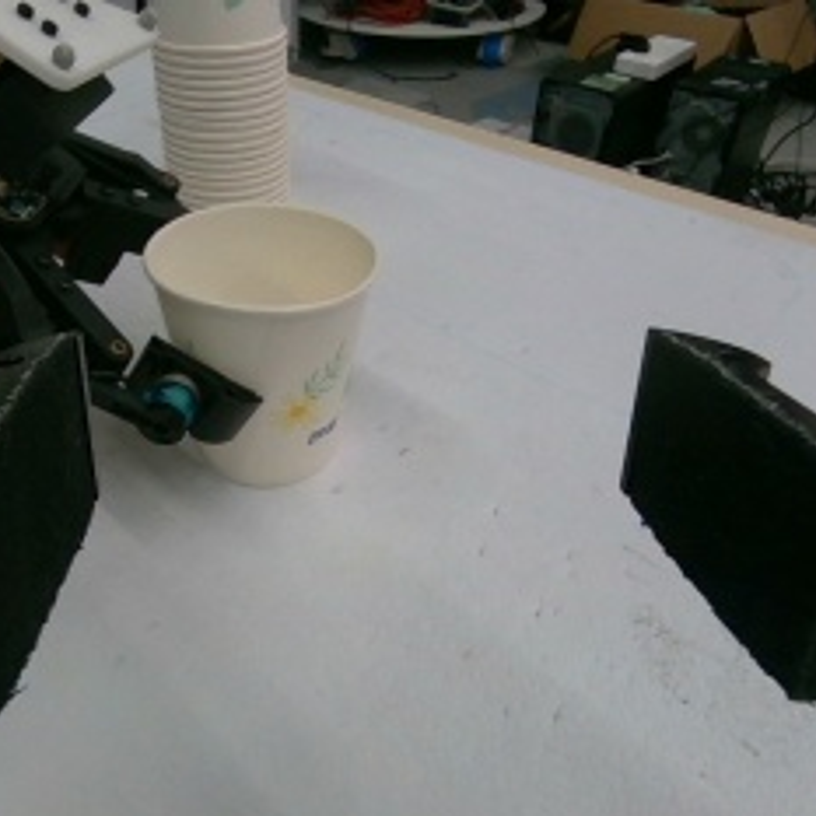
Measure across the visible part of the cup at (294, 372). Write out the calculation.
True size ≈ 9.5 cm
Opposite edges: (244, 205), (322, 463)
Apparent size = √((322 − 244)² + (463 − 205)²) = 270 px
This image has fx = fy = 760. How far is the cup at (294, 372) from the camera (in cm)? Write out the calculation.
Depth = focal length × true size / apparent size = 760 × 9.5 / 270 = 26.7 cm
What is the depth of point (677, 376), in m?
0.101
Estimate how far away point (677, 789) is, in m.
0.191
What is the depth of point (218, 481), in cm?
27.6
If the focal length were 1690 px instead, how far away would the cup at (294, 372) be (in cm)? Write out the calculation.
Depth = focal length × true size / apparent size = 1690 × 9.5 / 270 = 59.5 cm
